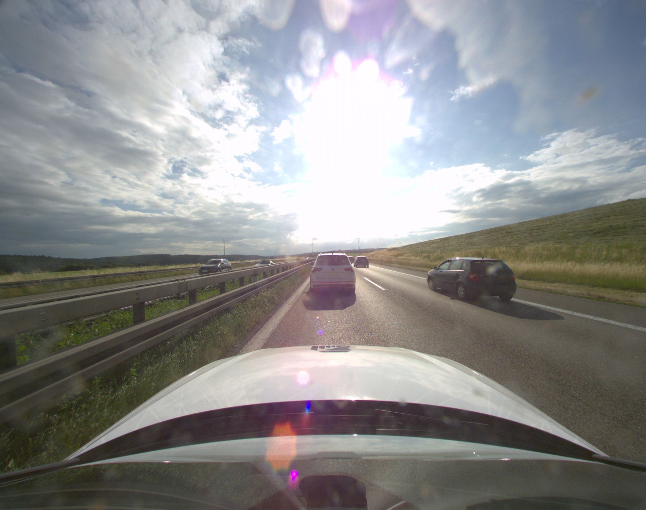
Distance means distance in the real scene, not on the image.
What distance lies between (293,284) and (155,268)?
705 inches

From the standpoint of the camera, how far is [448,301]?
7.77m

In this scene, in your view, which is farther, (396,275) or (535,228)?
(535,228)

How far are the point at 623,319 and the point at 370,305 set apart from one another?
5.83m

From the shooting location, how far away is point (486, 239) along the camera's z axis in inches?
2466

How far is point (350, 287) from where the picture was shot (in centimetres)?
898

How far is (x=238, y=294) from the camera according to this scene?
6.10 m

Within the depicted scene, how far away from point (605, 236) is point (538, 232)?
20.7 meters

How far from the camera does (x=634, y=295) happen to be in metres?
8.76

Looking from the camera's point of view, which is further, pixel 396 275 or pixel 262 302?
pixel 396 275

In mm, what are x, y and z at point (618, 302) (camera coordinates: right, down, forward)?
(9316, 1531, 7727)

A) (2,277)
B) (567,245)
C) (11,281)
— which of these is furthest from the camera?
(567,245)

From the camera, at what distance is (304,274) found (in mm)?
17689

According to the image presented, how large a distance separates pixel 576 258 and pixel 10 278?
3945cm

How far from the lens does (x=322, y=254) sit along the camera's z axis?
950 cm

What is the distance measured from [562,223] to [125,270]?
274ft

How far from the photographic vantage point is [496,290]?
7.19 m

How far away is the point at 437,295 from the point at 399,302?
7.57 feet

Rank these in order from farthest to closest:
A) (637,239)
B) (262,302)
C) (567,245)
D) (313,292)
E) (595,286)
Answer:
1. (567,245)
2. (637,239)
3. (595,286)
4. (313,292)
5. (262,302)

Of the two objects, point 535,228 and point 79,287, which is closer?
point 79,287

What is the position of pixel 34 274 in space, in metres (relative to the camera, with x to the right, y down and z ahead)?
(-16.34, 1.13, 13.49)

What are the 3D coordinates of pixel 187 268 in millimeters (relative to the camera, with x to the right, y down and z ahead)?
(-16097, 1667, 27807)

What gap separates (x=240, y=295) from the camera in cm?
616
